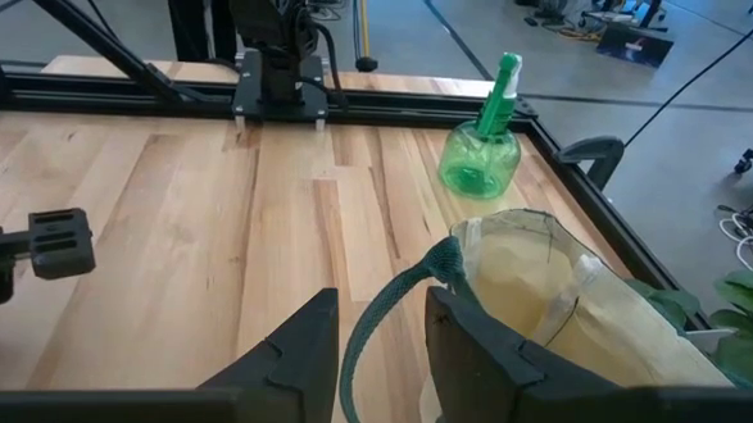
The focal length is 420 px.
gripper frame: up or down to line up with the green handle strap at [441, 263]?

Shift down.

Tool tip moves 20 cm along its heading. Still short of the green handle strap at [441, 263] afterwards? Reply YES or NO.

NO.

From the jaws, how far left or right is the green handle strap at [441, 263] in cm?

Looks like 3.9 cm to the right.

